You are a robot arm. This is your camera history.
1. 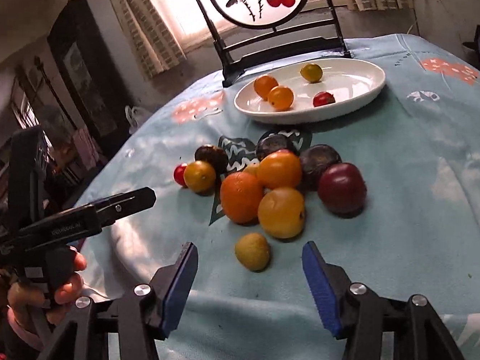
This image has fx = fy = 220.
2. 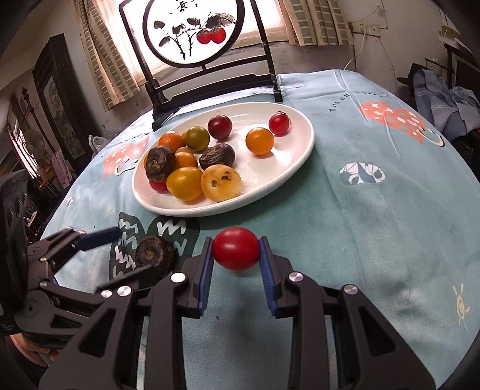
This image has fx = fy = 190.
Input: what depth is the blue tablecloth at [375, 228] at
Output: The depth is 0.119 m.
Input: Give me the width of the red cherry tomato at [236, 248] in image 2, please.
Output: My estimate is 0.029 m.
